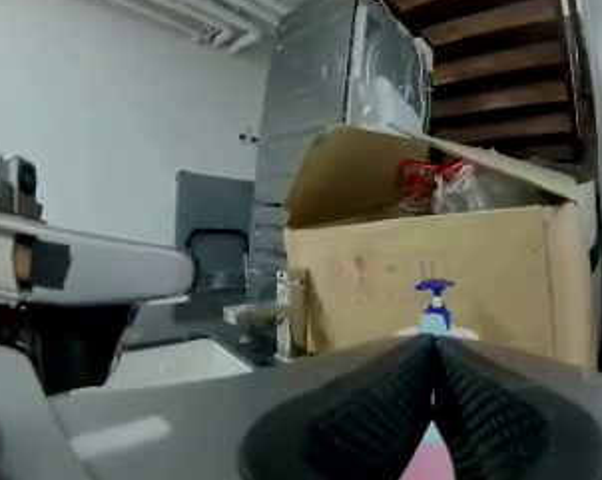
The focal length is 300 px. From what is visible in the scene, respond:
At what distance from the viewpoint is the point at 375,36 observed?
0.906 metres

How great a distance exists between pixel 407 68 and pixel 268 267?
0.949 meters

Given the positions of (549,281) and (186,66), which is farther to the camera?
(186,66)

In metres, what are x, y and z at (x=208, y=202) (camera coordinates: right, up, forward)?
(-0.709, 0.271, 2.433)

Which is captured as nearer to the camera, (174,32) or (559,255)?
(559,255)

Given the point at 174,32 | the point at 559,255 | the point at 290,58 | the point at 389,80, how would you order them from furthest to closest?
the point at 174,32, the point at 290,58, the point at 389,80, the point at 559,255

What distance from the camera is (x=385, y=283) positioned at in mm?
426

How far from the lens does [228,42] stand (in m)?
2.393

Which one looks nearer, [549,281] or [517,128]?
[549,281]

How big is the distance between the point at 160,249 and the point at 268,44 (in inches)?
125.62

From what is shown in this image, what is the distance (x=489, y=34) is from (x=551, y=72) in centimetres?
46.9

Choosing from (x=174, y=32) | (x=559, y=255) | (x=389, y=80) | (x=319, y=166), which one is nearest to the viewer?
(x=559, y=255)

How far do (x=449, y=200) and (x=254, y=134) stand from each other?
2.466 metres

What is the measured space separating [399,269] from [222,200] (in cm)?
225.8

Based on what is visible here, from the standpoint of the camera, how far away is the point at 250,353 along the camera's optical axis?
2.054 feet

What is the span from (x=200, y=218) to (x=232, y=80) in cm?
121.9

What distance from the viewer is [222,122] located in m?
2.594

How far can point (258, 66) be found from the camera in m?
2.719

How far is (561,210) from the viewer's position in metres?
0.230

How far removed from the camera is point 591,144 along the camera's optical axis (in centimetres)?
135.4

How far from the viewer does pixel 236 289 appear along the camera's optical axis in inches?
102.44

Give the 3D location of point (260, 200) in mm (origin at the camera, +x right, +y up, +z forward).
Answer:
(-159, 149, 1215)

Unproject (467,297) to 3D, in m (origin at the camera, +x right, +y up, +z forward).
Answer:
(0.191, -0.076, 0.323)
